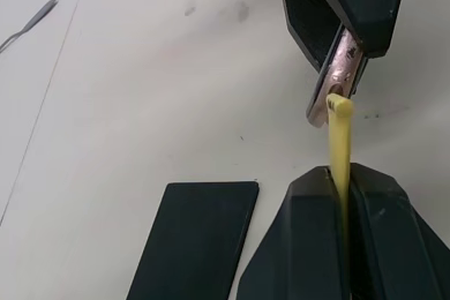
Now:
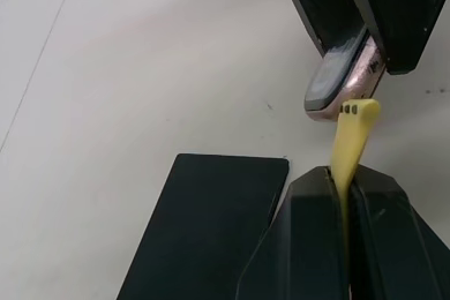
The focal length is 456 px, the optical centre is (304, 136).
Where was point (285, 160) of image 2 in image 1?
[255, 183]
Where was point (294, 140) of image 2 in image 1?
[263, 164]
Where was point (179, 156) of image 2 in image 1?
[169, 185]
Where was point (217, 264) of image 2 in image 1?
[203, 274]
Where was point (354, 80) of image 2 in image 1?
moved
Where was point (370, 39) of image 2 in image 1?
moved
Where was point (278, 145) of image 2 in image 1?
[249, 170]
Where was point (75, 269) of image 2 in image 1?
[84, 290]
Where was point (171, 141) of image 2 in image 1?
[161, 172]
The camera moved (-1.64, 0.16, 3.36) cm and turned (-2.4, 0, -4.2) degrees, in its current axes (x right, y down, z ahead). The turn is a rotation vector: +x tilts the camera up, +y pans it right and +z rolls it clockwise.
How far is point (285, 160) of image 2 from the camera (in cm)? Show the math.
Match in image 1: (255, 183)
Lens distortion: small
Without the rotation = (255, 183) rotated by (2.4, 0, 4.2) degrees = (253, 160)
Parallax in x = 253 - 285 = -32 px
Pixels from centre = 253 - 304 = -51 px
Depth = (focal length * move right - pixels from centre * move ahead) / parallax = (456 * (-1.64) - (-51) * 3.36) / (-32) = (-747.84 - (-171.36)) / (-32) = -576.48 / (-32) = 18.0 cm
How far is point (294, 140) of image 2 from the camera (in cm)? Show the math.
Match in image 1: (263, 164)
Lens distortion: small
Without the rotation = (263, 164) rotated by (2.4, 0, 4.2) degrees = (262, 142)
Parallax in x = 262 - 294 = -32 px
Pixels from centre = 262 - 304 = -42 px
Depth = (focal length * move right - pixels from centre * move ahead) / parallax = (456 * (-1.64) - (-42) * 3.36) / (-32) = (-747.84 - (-141.12)) / (-32) = -606.72 / (-32) = 19.0 cm
